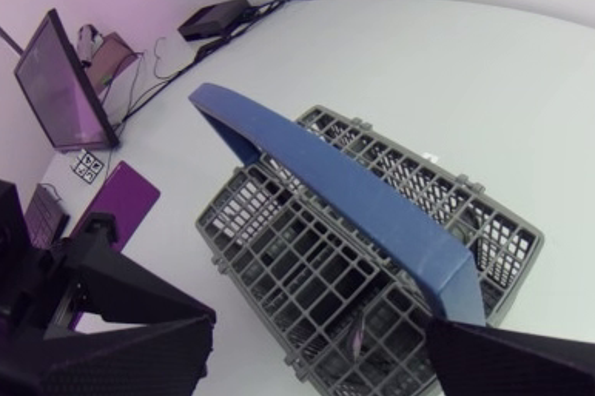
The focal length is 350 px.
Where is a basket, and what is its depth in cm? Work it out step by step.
Pixel: (326, 268)
Edges: (255, 311), (400, 147)
Size in pixels = √((400 - 255)² + (311 - 147)²) = 219 px
Physical size ≈ 14.5 cm
Distance from the camera = focal length · physical size / size in pixels = 350 · 14.5 / 219 = 23.2 cm
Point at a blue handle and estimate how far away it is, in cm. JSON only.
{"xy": [256, 131], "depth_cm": 13.9}
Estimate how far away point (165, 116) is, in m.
0.685
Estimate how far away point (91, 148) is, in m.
0.792
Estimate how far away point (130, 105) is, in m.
0.843
